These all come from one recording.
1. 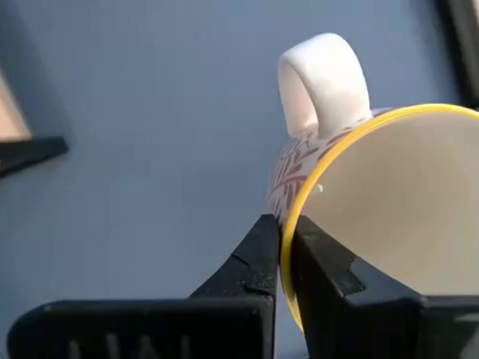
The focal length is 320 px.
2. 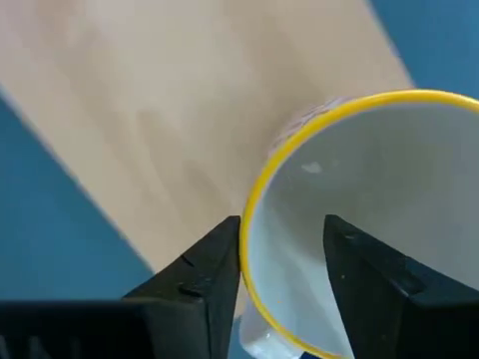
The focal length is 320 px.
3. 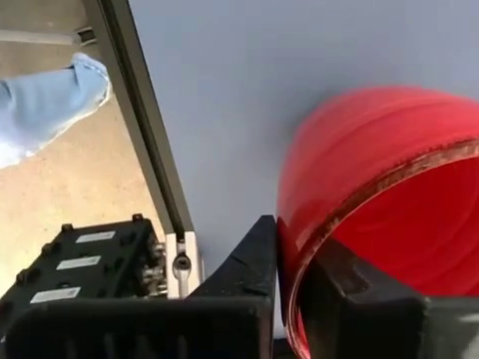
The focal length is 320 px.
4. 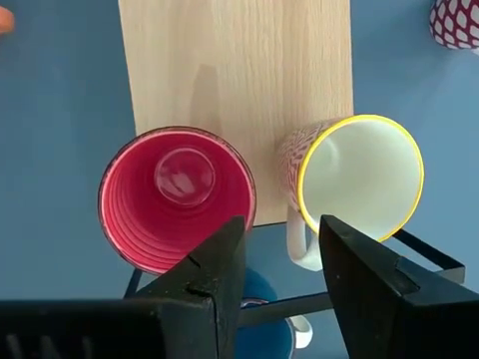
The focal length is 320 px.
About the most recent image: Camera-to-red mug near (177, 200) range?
Close to 27.5 centimetres.
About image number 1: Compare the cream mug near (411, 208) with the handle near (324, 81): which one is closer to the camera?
the handle
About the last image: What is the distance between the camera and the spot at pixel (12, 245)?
I'd say 32.0 centimetres.
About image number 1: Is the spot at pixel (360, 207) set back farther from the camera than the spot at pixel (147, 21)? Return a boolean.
false
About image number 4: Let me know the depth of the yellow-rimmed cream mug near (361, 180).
The depth is 23.3 centimetres.
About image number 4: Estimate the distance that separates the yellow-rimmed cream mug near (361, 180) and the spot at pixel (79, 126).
I get 25.6 centimetres.
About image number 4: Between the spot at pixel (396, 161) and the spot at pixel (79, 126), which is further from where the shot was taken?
The spot at pixel (79, 126) is the farther one.
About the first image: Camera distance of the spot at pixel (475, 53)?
Roughly 24.8 centimetres from the viewpoint.
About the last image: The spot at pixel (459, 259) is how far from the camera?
Somewhere near 38.5 centimetres.
